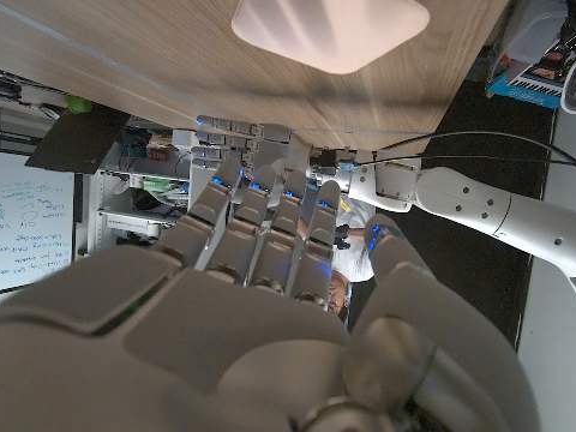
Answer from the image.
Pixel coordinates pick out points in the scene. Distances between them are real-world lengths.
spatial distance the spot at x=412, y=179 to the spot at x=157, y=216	2.06 m
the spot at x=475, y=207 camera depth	0.40 m
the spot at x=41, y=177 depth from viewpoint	1.82 m
